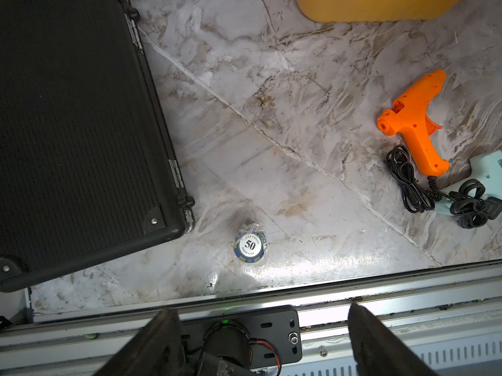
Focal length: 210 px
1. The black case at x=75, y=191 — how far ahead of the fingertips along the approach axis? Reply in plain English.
The approach depth from the fingertips to the black case at x=75, y=191 is about 13.7 centimeters.
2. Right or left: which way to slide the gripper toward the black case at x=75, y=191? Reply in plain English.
To center on the black case at x=75, y=191, the arm must translate left.
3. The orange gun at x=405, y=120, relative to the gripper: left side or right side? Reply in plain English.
With respect to the fingers, the orange gun at x=405, y=120 is located on the right.
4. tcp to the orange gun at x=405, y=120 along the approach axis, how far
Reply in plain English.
Counting only the direction the gripper points, the orange gun at x=405, y=120 is ahead of the jaw tips by 22.8 centimeters.
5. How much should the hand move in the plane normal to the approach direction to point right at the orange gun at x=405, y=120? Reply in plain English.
The in-plane displacement from the gripper axis to the orange gun at x=405, y=120 amounts to 18.5 centimeters right and 4.6 centimeters up.
